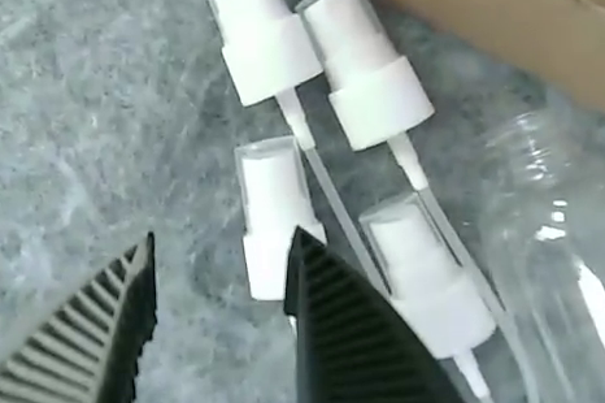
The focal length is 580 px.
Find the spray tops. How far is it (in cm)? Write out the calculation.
Position in the image: (273, 212)
Edge pixels: (246, 223), (314, 213)
Size in pixels = √((314 - 246)² + (223 - 213)²) = 69 px
Physical size ≈ 1.8 cm
Depth = focal length × physical size / size in pixels = 580 × 1.8 / 69 = 15.1 cm
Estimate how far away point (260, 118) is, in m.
0.160
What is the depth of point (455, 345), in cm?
14.9
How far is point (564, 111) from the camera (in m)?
0.157
